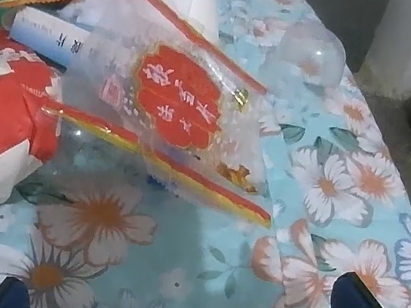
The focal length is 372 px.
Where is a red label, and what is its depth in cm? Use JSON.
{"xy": [181, 99], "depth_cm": 21.0}
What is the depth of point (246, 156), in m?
0.227
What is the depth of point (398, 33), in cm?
112.4
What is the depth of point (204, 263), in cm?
20.1
